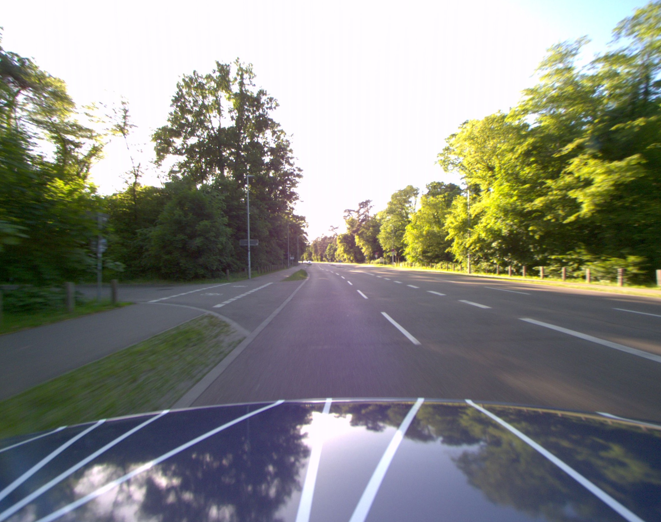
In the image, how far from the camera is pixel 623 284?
13.8m

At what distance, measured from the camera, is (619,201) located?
1498 centimetres

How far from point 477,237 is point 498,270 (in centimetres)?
345

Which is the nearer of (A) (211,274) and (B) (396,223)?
(A) (211,274)

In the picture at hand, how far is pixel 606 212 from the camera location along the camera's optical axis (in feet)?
50.2

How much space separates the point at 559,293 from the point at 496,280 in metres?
5.79

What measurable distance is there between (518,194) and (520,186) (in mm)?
1494

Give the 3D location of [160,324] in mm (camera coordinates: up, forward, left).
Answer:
(-1668, 7059, 4455)

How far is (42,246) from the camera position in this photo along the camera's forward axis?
25.7 ft

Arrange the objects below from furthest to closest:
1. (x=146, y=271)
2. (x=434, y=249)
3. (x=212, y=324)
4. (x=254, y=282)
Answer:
(x=434, y=249)
(x=146, y=271)
(x=254, y=282)
(x=212, y=324)

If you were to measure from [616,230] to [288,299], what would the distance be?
1794 cm

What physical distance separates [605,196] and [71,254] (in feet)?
72.3

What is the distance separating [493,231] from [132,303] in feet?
79.1

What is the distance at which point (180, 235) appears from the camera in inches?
728

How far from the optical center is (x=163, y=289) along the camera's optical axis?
1534cm

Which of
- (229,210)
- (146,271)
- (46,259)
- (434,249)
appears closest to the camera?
(46,259)

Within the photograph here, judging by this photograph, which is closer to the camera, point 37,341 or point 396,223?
point 37,341

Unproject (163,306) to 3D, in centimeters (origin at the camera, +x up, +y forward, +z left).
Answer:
(-162, 958, 593)

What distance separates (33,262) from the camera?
7886 millimetres

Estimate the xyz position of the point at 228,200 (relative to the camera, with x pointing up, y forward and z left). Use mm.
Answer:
(5355, 24238, 9186)

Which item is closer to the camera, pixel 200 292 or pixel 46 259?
pixel 46 259

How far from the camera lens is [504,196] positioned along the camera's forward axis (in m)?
20.0

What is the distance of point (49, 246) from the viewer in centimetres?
798
